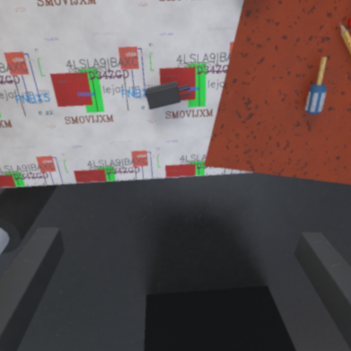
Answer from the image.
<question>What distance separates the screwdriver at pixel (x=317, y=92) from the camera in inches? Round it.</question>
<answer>16 inches</answer>
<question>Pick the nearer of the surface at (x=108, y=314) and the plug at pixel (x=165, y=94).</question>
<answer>The plug at pixel (x=165, y=94)</answer>
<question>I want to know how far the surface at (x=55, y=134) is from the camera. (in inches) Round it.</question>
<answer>17 inches</answer>
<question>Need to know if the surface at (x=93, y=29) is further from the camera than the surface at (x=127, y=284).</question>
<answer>No</answer>
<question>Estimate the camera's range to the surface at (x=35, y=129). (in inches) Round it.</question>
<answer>17 inches</answer>
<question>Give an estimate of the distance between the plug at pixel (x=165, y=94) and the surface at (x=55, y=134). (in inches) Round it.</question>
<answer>8 inches</answer>
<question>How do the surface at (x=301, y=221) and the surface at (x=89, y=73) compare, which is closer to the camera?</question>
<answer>The surface at (x=89, y=73)</answer>
